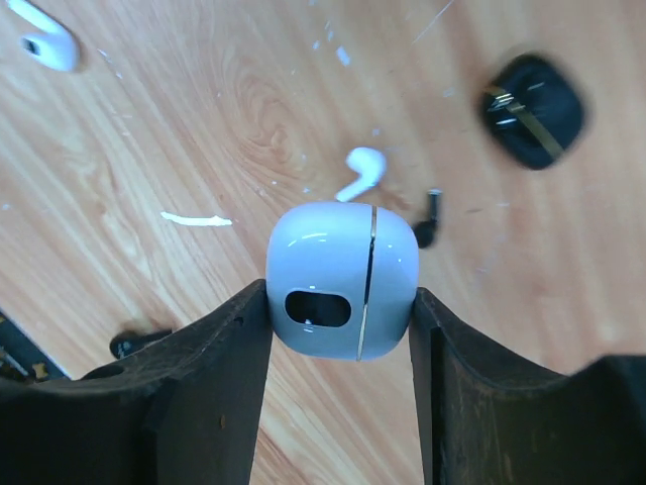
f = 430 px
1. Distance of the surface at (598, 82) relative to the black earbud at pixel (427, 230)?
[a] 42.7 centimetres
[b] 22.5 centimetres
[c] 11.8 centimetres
[c] 11.8 centimetres
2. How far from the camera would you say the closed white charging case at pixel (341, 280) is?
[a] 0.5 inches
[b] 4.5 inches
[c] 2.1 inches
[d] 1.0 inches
[b] 4.5 inches
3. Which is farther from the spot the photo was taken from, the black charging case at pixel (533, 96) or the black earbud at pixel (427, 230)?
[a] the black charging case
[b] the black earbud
[b] the black earbud
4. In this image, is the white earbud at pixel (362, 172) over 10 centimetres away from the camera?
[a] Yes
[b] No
[a] Yes
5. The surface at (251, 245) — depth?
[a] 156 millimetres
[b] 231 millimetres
[b] 231 millimetres
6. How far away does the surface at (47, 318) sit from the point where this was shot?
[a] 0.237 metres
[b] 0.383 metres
[a] 0.237 metres
